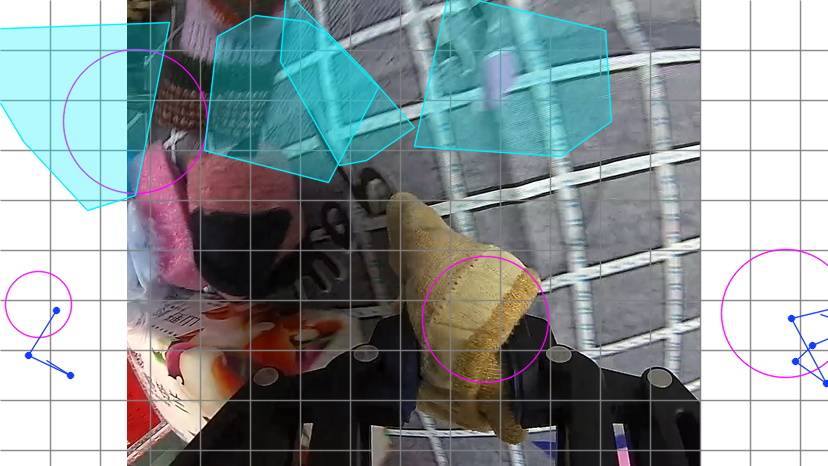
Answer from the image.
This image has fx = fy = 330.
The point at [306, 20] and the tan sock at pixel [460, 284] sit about 135 millimeters from each other.
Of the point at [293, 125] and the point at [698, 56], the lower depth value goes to the point at [698, 56].
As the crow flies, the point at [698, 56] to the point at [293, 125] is 175 millimeters.
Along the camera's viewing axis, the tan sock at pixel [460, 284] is 89 millimeters out.
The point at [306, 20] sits 127 millimeters from the camera.
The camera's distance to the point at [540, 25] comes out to 97 millimeters.
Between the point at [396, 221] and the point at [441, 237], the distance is 17 millimeters.
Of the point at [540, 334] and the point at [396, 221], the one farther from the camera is the point at [396, 221].
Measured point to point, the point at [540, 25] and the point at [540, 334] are 106 millimeters apart.
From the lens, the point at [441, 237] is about 98 millimeters away.
